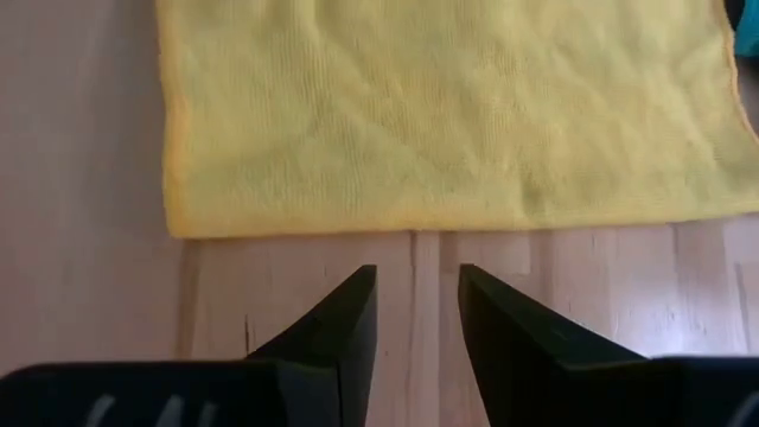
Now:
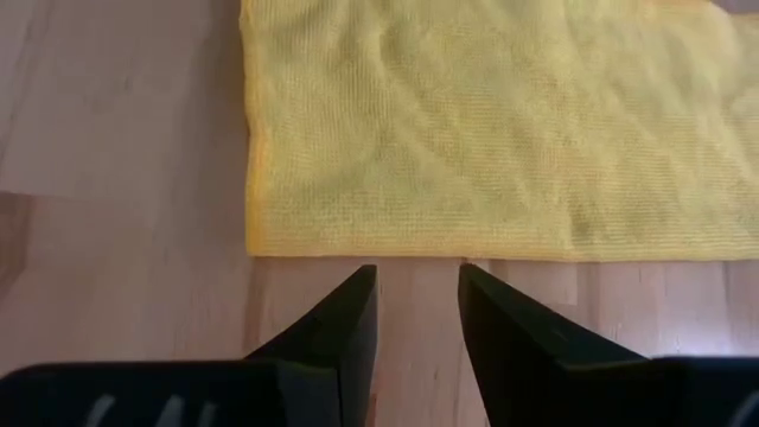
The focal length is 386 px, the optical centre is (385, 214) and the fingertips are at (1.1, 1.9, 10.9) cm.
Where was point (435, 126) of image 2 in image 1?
[377, 95]
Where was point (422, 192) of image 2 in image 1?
[363, 164]
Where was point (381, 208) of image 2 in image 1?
[317, 182]
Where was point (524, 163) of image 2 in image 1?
[472, 130]
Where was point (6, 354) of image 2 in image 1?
out of view
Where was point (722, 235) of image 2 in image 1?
[671, 197]
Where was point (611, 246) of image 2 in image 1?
[562, 212]
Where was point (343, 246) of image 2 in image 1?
[277, 224]
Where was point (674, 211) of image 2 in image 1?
[624, 175]
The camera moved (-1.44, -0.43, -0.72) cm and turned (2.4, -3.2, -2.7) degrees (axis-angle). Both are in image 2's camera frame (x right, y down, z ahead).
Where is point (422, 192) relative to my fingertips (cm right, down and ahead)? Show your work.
Match in image 1: (363, 164)
Lens distortion: small
With the camera's turn undone = (363, 164) rotated by (-2.4, 3.2, 2.7) degrees = (387, 180)
Disparity in x = 387 - 422 = -35 px
Pixels from centre = 387 - 385 = 2 px
Depth = (focal length * move right - pixels from centre * move ahead) / disparity = (386 * (-1.44) - 2 * (-0.72)) / (-35) = (-555.84 - (-1.44)) / (-35) = -554.4 / (-35) = 15.8 cm
Right of the camera = (x - centre x) * depth / focal length = (422 - 385) * 15.8 / 386 = 1.5 cm
Down from the camera = (y - centre y) * depth / focal length = (192 - 214) * 15.8 / 386 = -0.9 cm
From the fingertips = (right, down, depth) - fingertips = (1.5, -0.9, 15.8) - (1.1, 1.9, 10.9) = (0.4, -2.8, 4.9) cm
Would closing now pinch that exact spot? no
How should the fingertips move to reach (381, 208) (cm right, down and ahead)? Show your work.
Match in image 1: (317, 182)
Lens distortion: small
With the camera's turn undone = (317, 182) rotated by (-2.4, 3.2, 2.7) degrees = (340, 196)
Disparity in x = 340 - 381 = -41 px
Pixels from centre = 340 - 385 = -45 px
Depth = (focal length * move right - pixels from centre * move ahead) / disparity = (386 * (-1.44) - (-45) * (-0.72)) / (-41) = (-555.84 - 32.4) / (-41) = -588.24 / (-41) = 14.3 cm
Right of the camera = (x - centre x) * depth / focal length = (381 - 385) * 14.3 / 386 = -0.1 cm
Down from the camera = (y - centre y) * depth / focal length = (208 - 214) * 14.3 / 386 = -0.2 cm
From the fingertips = (right, down, depth) - fingertips = (-0.1, -0.2, 14.3) - (1.1, 1.9, 10.9) = (-1.2, -2.1, 3.4) cm
Would closing now pinch that exact spot? no
